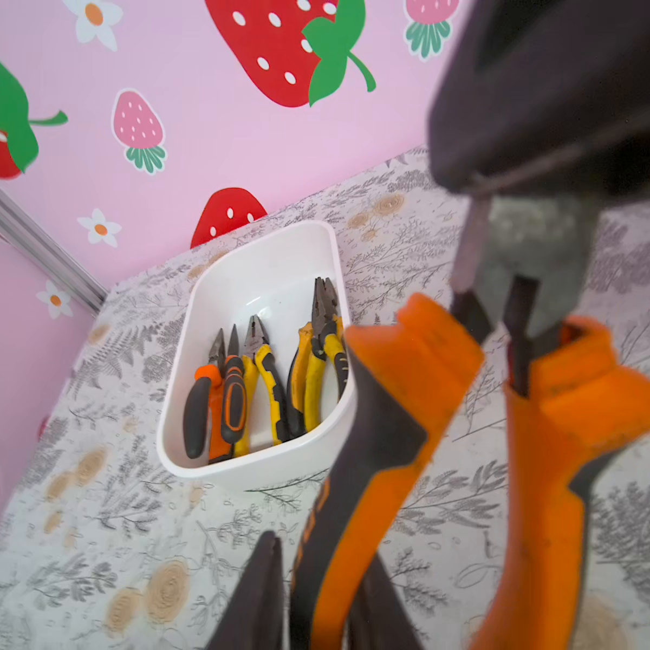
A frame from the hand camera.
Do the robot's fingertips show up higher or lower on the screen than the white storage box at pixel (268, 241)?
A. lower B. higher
A. lower
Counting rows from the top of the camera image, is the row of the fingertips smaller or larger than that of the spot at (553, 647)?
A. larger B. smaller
B. smaller
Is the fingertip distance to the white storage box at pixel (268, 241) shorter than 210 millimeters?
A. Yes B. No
B. No
